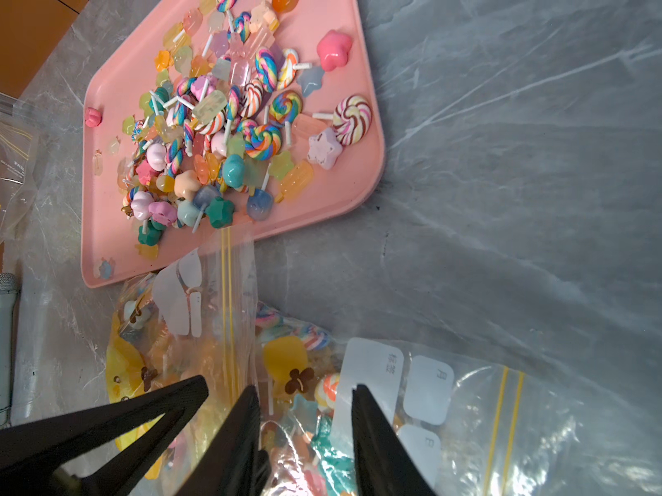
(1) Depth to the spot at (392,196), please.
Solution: Roughly 6.8 inches.
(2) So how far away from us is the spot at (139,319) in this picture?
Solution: Roughly 8.4 inches from the viewpoint.
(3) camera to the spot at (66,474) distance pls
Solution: The camera is 4.5 inches from the spot at (66,474).
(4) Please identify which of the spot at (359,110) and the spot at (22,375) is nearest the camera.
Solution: The spot at (359,110) is nearer.
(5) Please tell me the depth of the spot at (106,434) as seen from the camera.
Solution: 4.6 inches, roughly.
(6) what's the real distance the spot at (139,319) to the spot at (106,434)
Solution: approx 4.4 inches
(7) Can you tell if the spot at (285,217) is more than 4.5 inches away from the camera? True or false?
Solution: True.
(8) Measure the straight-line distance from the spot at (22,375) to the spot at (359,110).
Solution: Roughly 25.1 inches.
